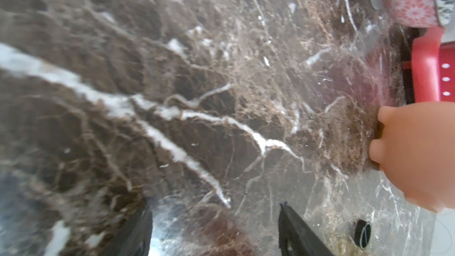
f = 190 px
How far across, left or right, is the pale pink piggy bank from the jaws? Reply in plain English. Answer: The side-to-side move that centers the gripper on the pale pink piggy bank is 23 cm right.
find the forward offset of the pale pink piggy bank from the fingertips along the approach axis
Reply in plain English. Answer: The pale pink piggy bank lies ahead of the gripper tips, along the gripper axis, by 10 cm.
